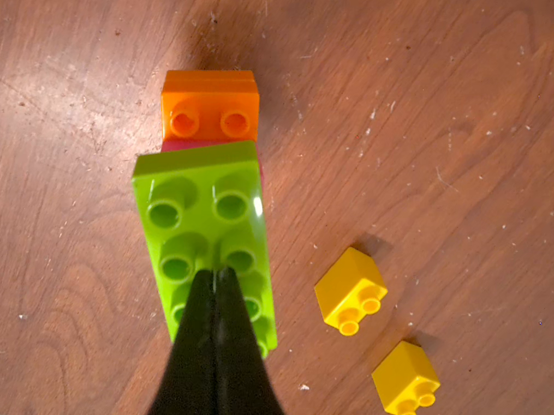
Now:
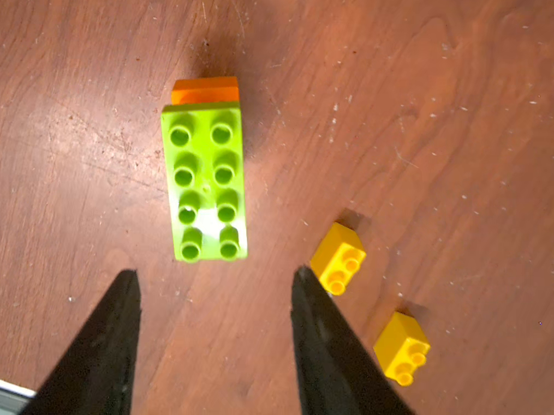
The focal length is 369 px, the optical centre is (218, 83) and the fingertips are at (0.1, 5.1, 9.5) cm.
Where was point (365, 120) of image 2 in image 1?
[407, 133]
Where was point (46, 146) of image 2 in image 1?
out of view
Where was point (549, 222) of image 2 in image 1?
out of view
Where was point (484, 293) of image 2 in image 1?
[502, 326]
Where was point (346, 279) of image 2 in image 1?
[360, 318]
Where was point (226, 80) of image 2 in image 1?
[237, 78]
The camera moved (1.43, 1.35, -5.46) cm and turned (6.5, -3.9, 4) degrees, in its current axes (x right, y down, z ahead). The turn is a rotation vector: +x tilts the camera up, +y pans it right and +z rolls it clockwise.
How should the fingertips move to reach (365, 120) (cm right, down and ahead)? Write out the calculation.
In image 1: (407, 133)
Lens distortion: small
With the camera's turn undone = (407, 133) rotated by (-6.5, 3.9, -4) degrees = (449, 164)
Disparity in x = 449 - 365 = 84 px
Pixels from centre = 449 - 218 = 231 px
Depth = (focal length × move right - pixels from centre × move ahead) / disparity = (369 × 1.43 - 231 × (-5.46)) / 84 = (527.67 - (-1261.26)) / 84 = 1788.93 / 84 = 21.3 cm
Right of the camera = (x - centre x) × depth / focal length = (365 - 218) × 21.3 / 369 = 8.5 cm
Down from the camera = (y - centre y) × depth / focal length = (120 - 83) × 21.3 / 369 = 2.1 cm
From the fingertips = (right, down, depth) - fingertips = (8.5, 2.1, 21.3) - (0.1, 5.1, 9.5) = (8.4, -3.0, 11.8) cm
Between the fingers? no
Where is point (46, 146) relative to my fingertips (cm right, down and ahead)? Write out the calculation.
In image 1: out of view, so can't triangulate
Depth ≈ 22.3 cm
Right of the camera ≈ -10.4 cm
Down from the camera ≈ 3.6 cm
From the fingertips = (right, down, depth) - fingertips = (-10.4, 3.6, 22.3) - (0.1, 5.1, 9.5) = (-10.5, -1.5, 12.8) cm
Between the fingers? no
